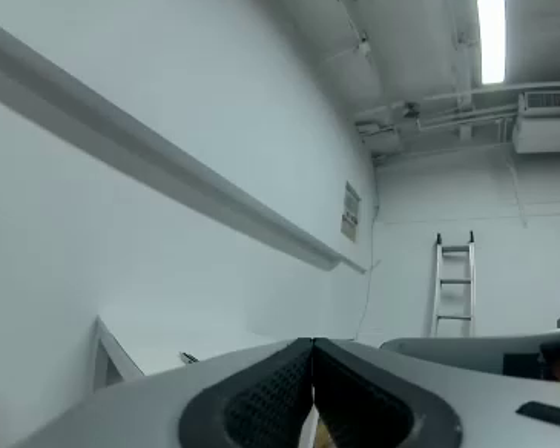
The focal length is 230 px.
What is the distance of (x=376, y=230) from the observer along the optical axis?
2710mm

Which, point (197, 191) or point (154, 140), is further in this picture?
point (197, 191)

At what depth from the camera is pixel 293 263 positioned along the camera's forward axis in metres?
1.75

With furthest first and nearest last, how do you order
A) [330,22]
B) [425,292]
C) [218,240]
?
[425,292] → [330,22] → [218,240]

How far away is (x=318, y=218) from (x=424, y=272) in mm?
1446

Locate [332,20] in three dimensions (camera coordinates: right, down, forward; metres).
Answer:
(0.379, -1.693, 1.523)

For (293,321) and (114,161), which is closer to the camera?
(114,161)

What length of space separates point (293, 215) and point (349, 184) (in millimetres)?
1027

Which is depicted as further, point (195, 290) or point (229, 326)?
point (229, 326)

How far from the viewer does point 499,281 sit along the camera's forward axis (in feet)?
5.39

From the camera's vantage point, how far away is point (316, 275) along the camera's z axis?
6.561 ft

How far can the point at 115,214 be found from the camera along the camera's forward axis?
838mm

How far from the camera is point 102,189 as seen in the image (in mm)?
797

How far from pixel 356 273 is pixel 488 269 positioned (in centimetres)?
141.8

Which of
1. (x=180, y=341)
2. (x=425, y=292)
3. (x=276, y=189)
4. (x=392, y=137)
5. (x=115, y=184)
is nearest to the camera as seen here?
(x=180, y=341)

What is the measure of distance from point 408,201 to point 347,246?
1161mm

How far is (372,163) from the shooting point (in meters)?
2.94

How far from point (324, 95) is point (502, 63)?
152.8 centimetres

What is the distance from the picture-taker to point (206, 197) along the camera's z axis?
118.8 centimetres

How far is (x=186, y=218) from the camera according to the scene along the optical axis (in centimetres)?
109.3

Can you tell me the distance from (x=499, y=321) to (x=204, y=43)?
3084 millimetres

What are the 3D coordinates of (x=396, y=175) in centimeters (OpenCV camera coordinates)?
(155.7, -66.3, 283.5)

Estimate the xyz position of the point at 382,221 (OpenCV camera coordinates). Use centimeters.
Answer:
(128.0, -3.1, 270.8)
